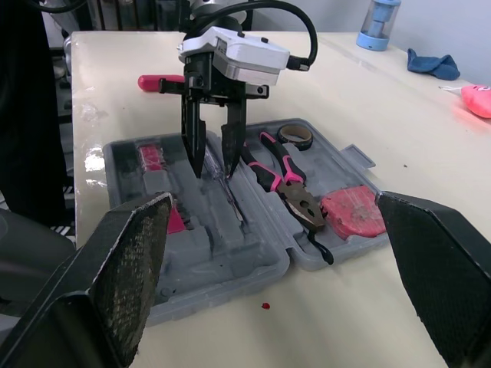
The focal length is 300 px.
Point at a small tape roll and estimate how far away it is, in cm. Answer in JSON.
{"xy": [299, 136], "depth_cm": 38.3}
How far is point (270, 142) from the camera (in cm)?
34.5
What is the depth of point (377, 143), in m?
0.42
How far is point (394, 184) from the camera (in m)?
0.35
